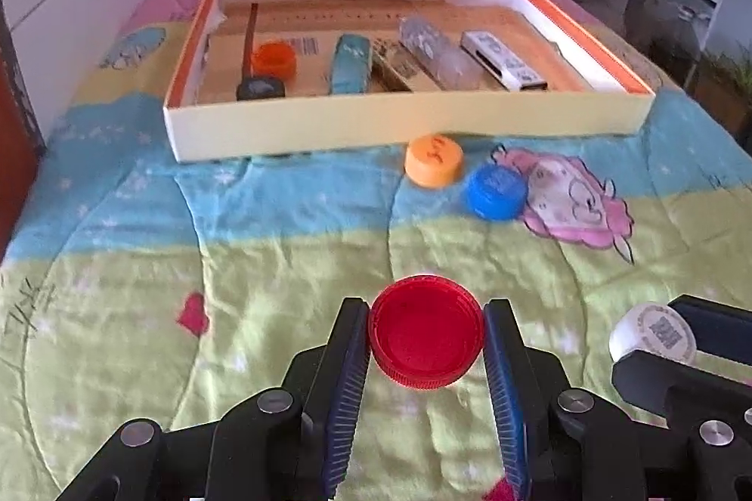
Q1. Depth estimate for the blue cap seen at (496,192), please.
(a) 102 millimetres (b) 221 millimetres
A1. b

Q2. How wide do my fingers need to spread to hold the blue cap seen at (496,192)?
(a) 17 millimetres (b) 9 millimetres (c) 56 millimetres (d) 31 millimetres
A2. d

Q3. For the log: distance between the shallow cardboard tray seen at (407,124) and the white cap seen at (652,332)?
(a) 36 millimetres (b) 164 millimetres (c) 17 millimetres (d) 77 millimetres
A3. b

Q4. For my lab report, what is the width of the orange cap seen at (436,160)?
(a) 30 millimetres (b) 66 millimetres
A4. a

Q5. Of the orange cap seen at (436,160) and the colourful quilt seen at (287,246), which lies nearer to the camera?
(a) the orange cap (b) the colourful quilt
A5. b

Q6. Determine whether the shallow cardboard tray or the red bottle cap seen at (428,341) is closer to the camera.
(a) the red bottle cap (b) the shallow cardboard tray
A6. a

